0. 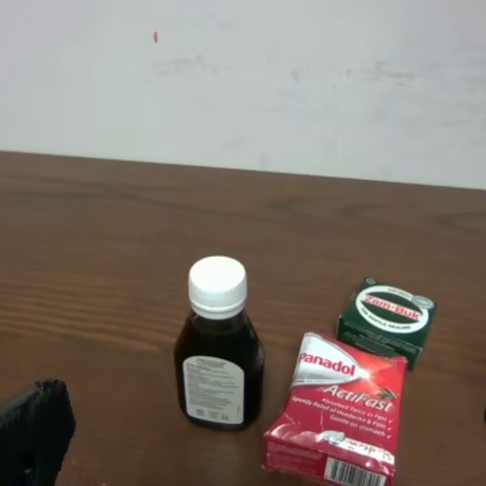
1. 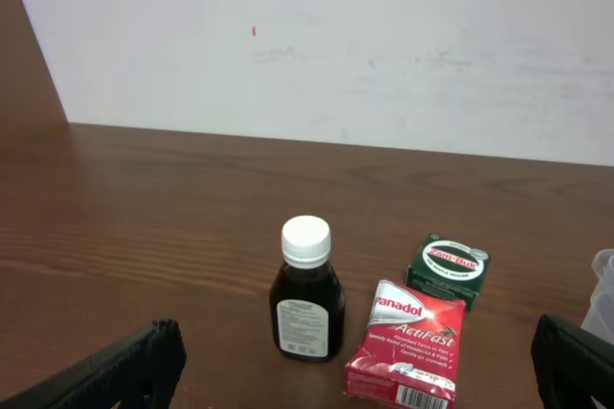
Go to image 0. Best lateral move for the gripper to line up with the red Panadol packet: right.
